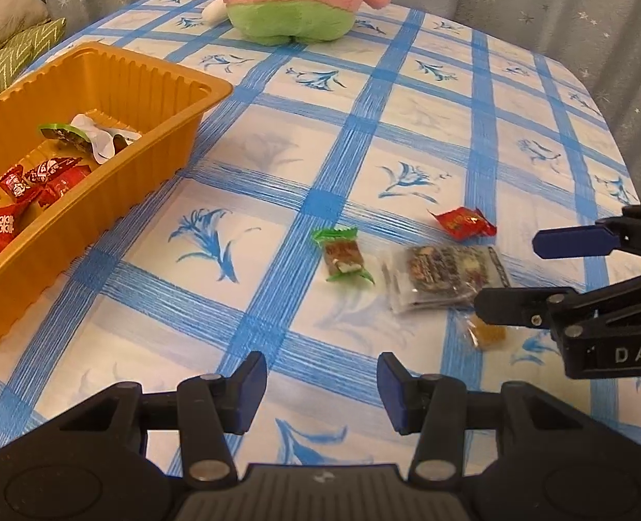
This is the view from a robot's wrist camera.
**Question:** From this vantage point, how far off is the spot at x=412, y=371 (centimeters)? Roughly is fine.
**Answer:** ~21 cm

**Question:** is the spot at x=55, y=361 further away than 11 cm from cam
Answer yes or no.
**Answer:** yes

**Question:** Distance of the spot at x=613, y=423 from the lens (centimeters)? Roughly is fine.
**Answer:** ~19 cm

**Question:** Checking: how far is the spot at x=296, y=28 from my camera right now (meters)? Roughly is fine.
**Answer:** ~0.39 m

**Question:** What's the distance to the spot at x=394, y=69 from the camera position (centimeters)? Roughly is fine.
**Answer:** ~42 cm

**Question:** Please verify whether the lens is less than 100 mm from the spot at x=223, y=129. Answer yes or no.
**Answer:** no

